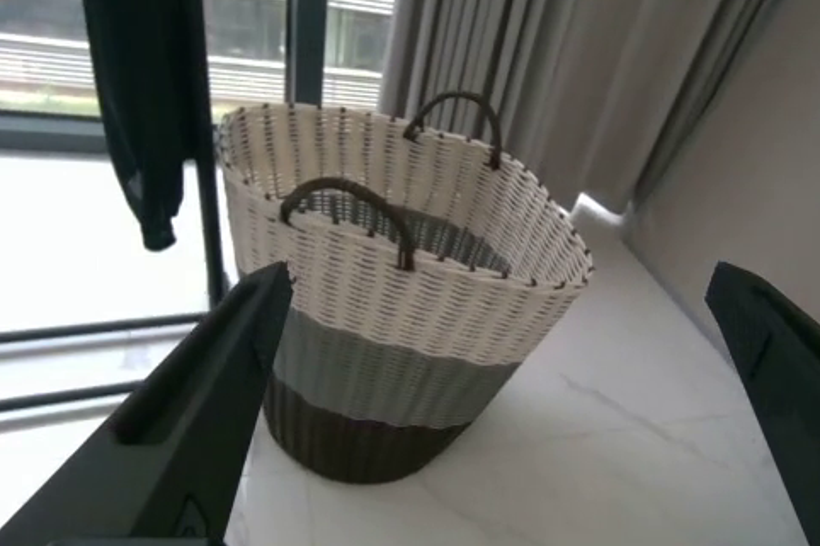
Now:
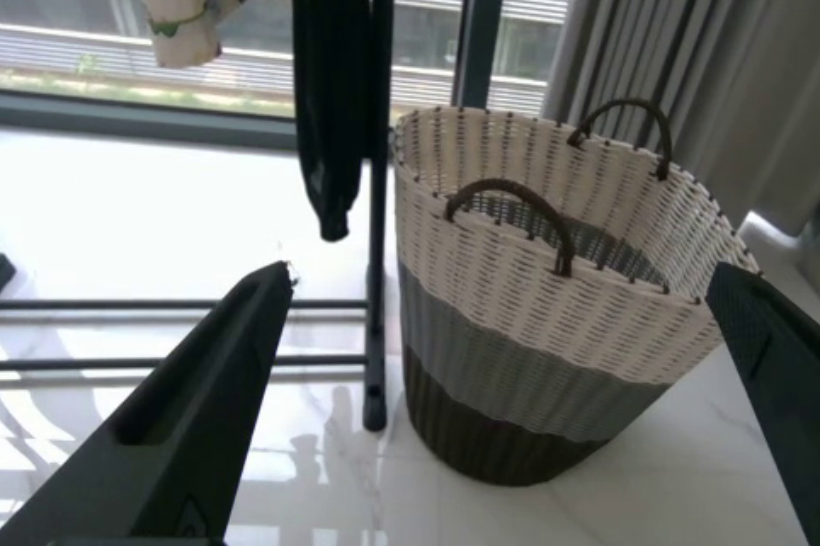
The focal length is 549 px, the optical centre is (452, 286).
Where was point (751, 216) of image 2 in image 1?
[582, 198]
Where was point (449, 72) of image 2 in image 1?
[281, 64]
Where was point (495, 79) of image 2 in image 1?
[330, 71]
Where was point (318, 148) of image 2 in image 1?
[129, 151]
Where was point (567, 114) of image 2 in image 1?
[404, 106]
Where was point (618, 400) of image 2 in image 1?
[474, 384]
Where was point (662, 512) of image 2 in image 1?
[526, 482]
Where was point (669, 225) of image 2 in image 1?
[506, 212]
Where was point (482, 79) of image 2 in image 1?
[314, 71]
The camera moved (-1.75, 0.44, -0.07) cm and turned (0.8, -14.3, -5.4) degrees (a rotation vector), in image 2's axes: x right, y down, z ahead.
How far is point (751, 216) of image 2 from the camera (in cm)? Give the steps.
Match in image 1: (582, 198)
Lens distortion: small
Corrected for the turn = (582, 198) rotated by (-0.8, 14.3, 5.4) degrees = (747, 218)
Shift in x = 747 − 751 = -4 px, too small to triangulate
Estimated depth ≈ 145.9 cm
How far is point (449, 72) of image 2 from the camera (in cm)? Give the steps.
Match in image 1: (281, 64)
Lens distortion: small
Corrected for the turn = (281, 64) rotated by (-0.8, 14.3, 5.4) degrees = (444, 73)
Shift in x = 444 − 449 = -5 px, too small to triangulate
Estimated depth ≈ 132.5 cm
